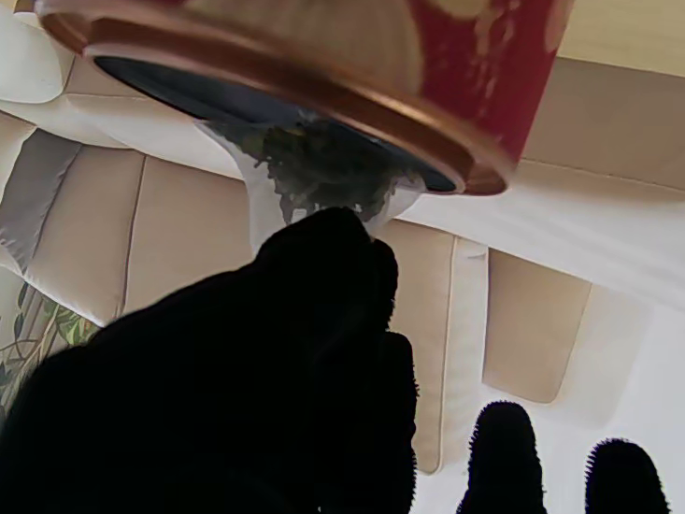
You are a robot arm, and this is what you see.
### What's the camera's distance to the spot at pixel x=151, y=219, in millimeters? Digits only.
635

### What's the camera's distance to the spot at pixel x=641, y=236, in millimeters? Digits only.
466

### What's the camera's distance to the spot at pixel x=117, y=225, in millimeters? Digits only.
645

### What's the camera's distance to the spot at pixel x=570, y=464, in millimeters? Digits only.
445

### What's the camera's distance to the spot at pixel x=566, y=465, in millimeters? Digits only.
445

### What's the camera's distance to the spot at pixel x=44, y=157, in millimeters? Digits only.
702

